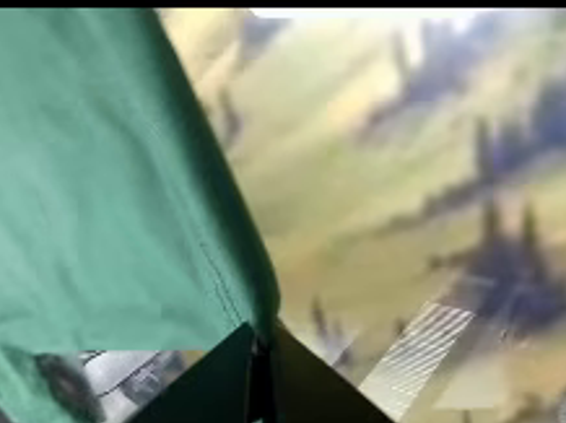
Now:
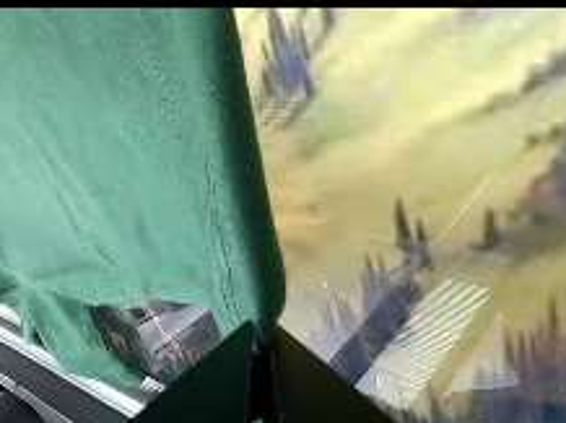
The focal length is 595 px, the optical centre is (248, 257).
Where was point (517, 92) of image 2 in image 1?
[443, 204]
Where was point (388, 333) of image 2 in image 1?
hidden
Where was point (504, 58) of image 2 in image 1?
[429, 170]
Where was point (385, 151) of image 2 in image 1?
[318, 244]
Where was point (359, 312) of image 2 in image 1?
hidden
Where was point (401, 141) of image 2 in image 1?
[332, 236]
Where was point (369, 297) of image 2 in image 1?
hidden
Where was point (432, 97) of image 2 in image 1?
[360, 198]
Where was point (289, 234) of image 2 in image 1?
hidden
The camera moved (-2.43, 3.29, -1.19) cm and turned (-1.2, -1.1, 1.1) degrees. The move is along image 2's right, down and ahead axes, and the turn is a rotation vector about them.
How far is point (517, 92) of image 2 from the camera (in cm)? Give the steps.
Same point in image 1: (443, 204)
Lens distortion: small
Without the rotation = (443, 204) rotated by (1.2, 1.1, -1.1) degrees = (455, 187)
Disparity in y = 187 − 92 = 95 px
Pixels from centre = 187 − 257 = -70 px
Depth = (focal length × move down − pixels from centre × move ahead) / disparity = (595 × 3.29 − (-70) × (-1.19)) / 95 = (1957.55 − 83.3) / 95 = 1874.25 / 95 = 19.7 cm
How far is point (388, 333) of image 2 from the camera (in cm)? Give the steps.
Same point in image 1: hidden, so can't triangulate
Depth by eye ≈ 31.4 cm
